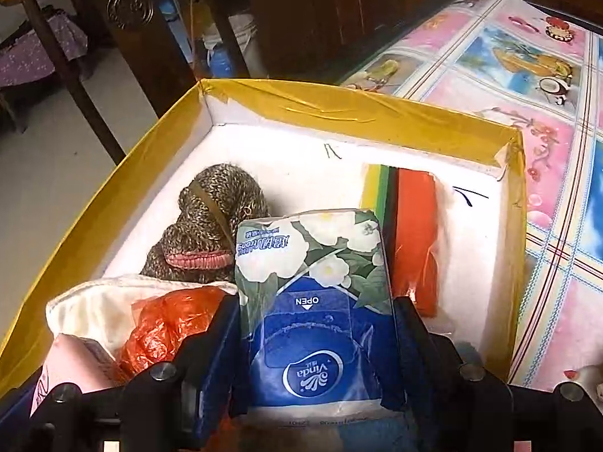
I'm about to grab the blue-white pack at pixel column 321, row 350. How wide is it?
It's about 4.8 centimeters across.
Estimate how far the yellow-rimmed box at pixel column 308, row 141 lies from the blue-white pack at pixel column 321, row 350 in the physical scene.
17.5 centimeters or so.
